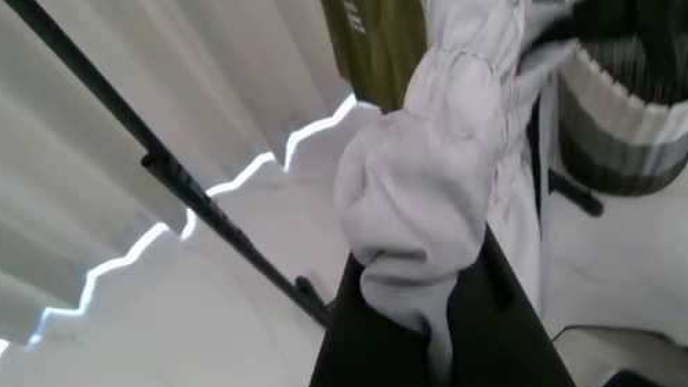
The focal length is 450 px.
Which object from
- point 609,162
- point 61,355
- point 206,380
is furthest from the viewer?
point 61,355

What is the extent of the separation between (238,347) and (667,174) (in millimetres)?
1173

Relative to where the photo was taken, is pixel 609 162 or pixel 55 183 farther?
pixel 55 183

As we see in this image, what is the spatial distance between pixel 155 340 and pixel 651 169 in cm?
135.6

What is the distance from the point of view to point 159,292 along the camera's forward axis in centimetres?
139.9

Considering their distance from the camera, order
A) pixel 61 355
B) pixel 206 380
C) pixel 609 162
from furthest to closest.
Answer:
1. pixel 61 355
2. pixel 206 380
3. pixel 609 162

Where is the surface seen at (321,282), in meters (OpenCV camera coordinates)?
(-0.060, 0.248, 1.267)

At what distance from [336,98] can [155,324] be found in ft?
2.991

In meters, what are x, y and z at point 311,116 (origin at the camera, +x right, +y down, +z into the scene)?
(-0.110, -0.268, 1.579)

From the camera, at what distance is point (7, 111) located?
3.511 feet

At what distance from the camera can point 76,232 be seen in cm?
137.2

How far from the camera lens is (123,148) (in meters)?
1.289

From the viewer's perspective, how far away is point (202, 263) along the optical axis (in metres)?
1.421

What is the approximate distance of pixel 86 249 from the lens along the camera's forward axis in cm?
142.6

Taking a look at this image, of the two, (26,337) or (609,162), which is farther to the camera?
(26,337)

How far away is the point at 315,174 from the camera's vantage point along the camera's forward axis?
1491 mm

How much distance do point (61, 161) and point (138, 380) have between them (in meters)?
0.620

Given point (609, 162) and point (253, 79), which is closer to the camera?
point (609, 162)

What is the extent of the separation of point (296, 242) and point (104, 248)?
614 mm

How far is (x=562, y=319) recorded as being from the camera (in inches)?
40.11

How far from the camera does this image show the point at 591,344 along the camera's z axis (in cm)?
74.1

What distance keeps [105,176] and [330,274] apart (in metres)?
0.683

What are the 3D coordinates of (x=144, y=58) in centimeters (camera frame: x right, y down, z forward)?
(-51.3, -34.8, 118.3)
